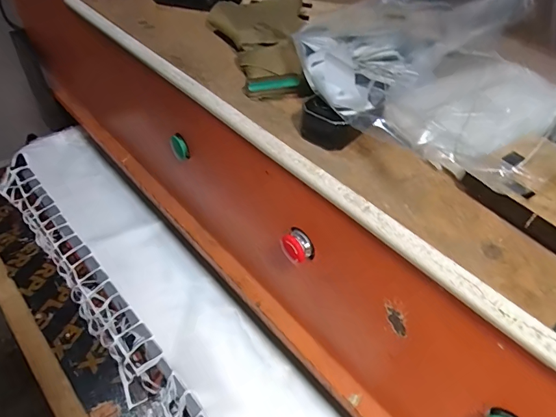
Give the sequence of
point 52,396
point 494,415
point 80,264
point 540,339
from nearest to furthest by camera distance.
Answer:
point 540,339, point 494,415, point 52,396, point 80,264

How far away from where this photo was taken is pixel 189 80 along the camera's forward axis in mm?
521

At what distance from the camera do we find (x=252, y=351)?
64.7 centimetres

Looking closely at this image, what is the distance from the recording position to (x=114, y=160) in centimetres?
82.8

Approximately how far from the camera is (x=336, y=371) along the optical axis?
0.523 metres

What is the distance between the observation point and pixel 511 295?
319mm

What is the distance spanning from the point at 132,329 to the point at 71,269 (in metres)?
0.182

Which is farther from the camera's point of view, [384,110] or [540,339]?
[384,110]

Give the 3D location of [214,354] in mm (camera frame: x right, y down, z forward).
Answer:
(-101, 231, 644)

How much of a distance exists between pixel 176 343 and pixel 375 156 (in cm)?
43.6

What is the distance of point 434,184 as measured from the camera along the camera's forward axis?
41.0 cm

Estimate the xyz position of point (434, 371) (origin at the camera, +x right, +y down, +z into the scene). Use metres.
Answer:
(0.158, 0.164, 0.410)

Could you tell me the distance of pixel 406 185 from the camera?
40.8 cm

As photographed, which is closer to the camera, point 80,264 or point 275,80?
point 275,80

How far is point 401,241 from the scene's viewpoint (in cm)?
34.8

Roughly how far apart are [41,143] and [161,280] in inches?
20.17

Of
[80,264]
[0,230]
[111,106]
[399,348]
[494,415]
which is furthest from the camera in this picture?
[111,106]

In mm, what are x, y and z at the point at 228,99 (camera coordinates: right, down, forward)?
(-61, -136, 506)

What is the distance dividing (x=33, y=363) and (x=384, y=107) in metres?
0.622

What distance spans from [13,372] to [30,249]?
1.086 metres

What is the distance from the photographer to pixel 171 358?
25.15 inches

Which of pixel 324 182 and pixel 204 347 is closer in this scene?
pixel 324 182

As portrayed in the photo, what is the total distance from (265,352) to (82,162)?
62.2 cm
